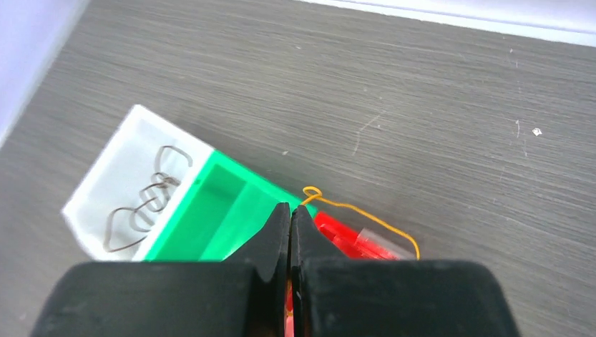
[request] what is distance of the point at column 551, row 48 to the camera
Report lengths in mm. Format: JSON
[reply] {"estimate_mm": 328}
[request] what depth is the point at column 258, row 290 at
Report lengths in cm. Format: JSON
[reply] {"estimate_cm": 4.4}
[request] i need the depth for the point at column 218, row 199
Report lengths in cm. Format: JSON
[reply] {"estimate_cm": 33.3}
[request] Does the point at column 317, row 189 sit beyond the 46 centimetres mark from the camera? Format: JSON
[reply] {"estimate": false}
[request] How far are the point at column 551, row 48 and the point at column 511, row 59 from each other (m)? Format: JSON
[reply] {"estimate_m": 0.039}
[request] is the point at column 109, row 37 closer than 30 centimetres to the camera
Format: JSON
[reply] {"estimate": false}
